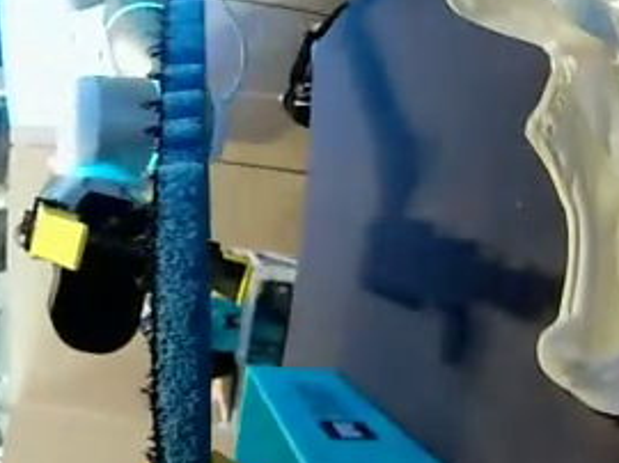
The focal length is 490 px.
Prompt: If you measured from the camera, would the surface at <576, 299> or the surface at <67, 46> be closer?
Response: the surface at <576, 299>

Prompt: Depth to the surface at <567, 150>, please.
Response: 8.4 inches

Prompt: How far off is the surface at <457, 74> from whoever took this picture?
Response: 19.3 inches

